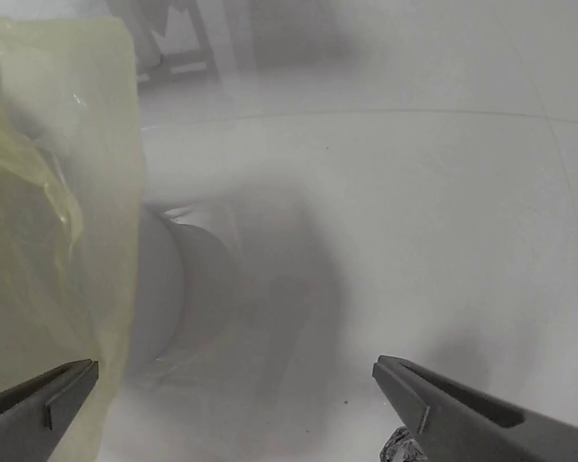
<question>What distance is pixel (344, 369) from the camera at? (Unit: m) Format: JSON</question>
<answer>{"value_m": 0.265}</answer>
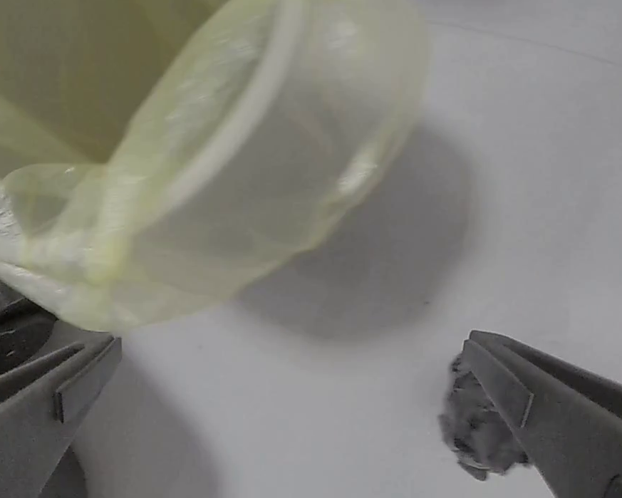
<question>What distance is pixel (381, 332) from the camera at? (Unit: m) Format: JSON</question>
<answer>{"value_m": 0.354}</answer>
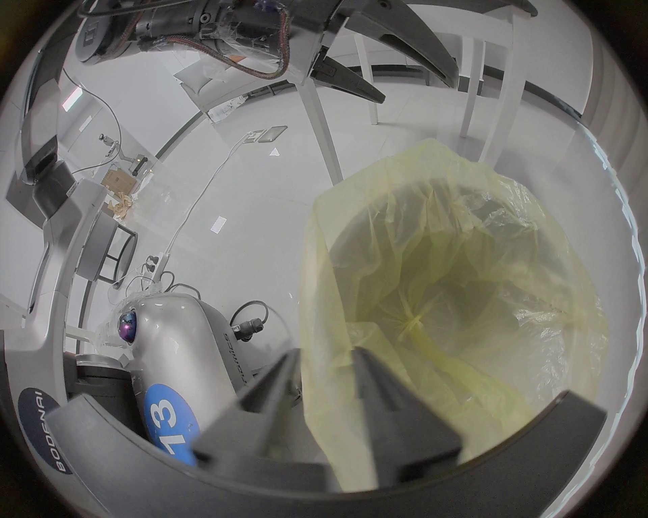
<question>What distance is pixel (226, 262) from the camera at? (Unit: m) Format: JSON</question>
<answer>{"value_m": 0.501}</answer>
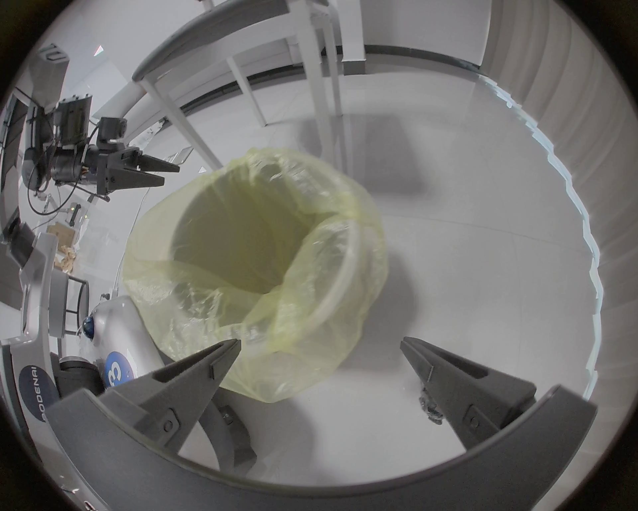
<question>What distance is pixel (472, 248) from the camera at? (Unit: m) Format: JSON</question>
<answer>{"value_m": 0.329}</answer>
